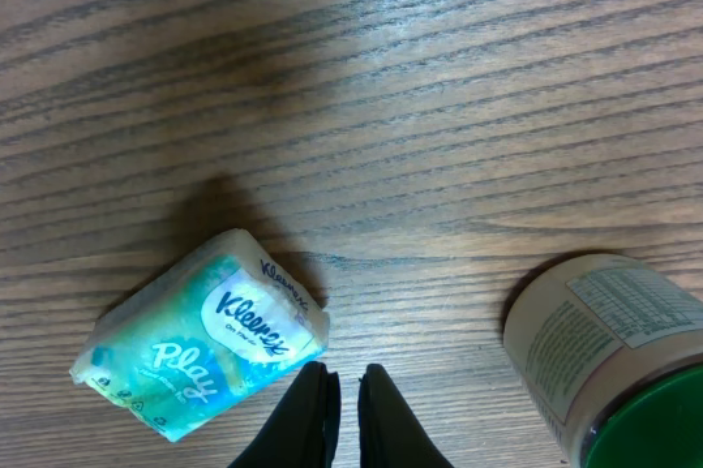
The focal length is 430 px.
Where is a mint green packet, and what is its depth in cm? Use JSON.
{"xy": [223, 325], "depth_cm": 13.4}
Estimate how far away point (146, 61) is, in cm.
12.6
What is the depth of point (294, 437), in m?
0.062
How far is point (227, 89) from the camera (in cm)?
13.1
